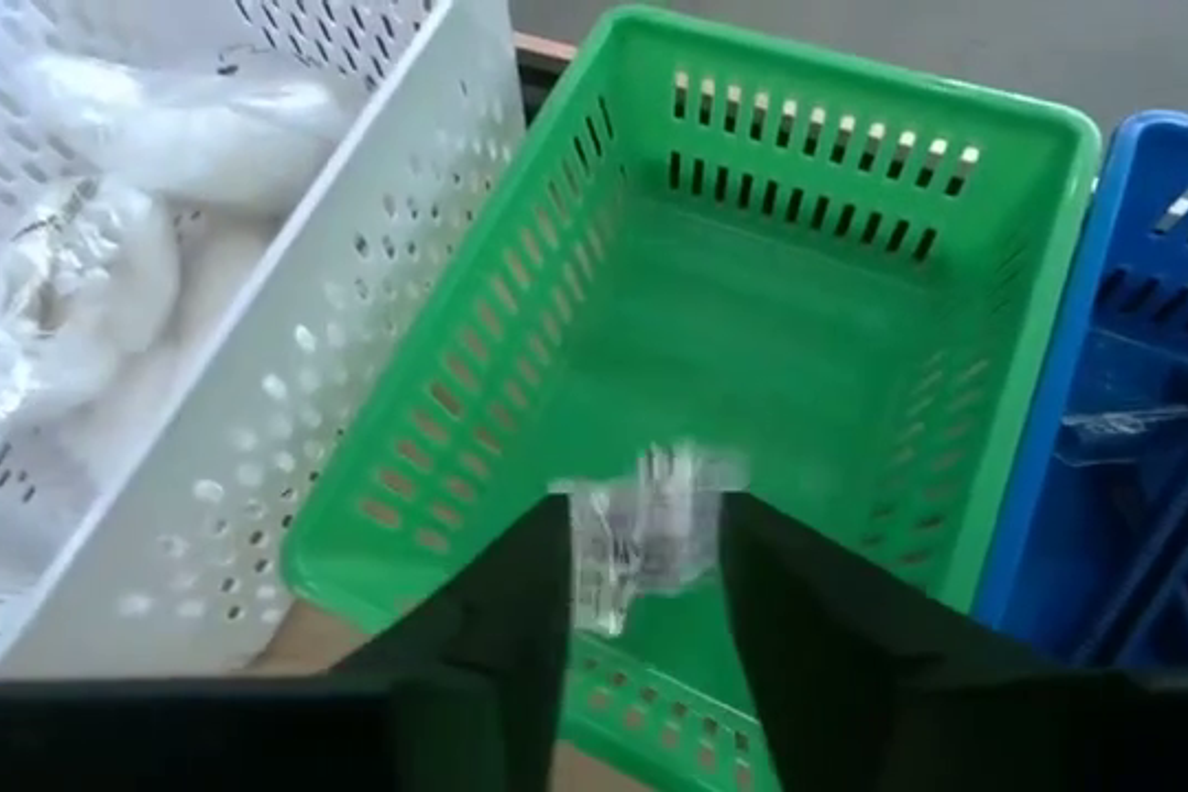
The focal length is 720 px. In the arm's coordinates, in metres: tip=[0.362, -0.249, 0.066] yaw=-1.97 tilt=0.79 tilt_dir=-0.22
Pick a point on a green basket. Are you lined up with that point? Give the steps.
Green basket: at (837, 331)
Where the gripper would land if it went straight down: (684, 589)
Gap right in the picture ≈ 0.044 m
Gap up in the picture ≈ 0.066 m
Picture right, in the arm's axes = (cos(yaw), sin(yaw)) = (cos(-1.97), sin(-1.97)) = (-0.389, -0.921)
Picture up, in the arm's axes = (-sin(yaw), cos(yaw)) = (0.921, -0.389)
Move = gap right × picture right + gap up × picture up = 0.044 × (-0.389, -0.921) + 0.066 × (0.921, -0.389) = (0.044, -0.066) m
Target = tip + move = (0.362, -0.249) + (0.044, -0.066) = (0.406, -0.315) m
Distance to move = √(0.044² + (-0.066)²) = 0.079 m
Lined up (within 0.02 m)? 0.079 ≥ 0.02, so no
